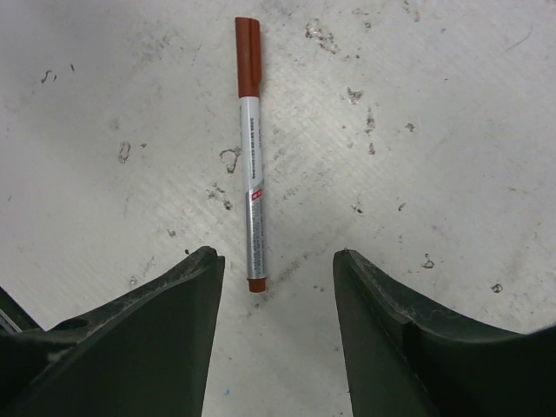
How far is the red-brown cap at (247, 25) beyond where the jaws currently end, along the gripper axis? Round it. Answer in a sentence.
Looking down the gripper's axis, the fingertips are behind the red-brown cap at (247, 25) by 4 in.
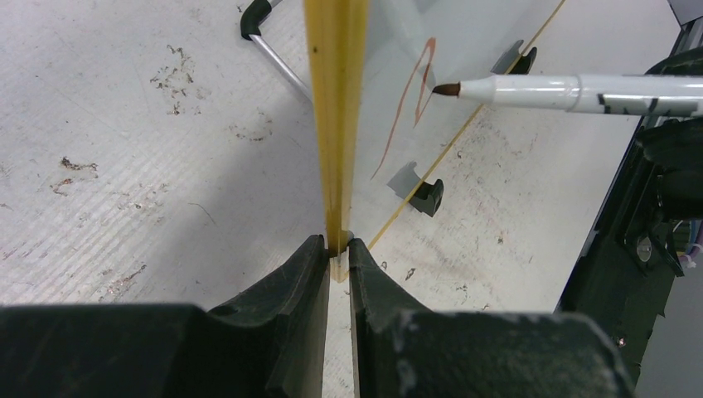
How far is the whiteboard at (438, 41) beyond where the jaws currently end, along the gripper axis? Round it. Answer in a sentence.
Looking down the gripper's axis, the fingertips are behind the whiteboard at (438, 41) by 8 in.
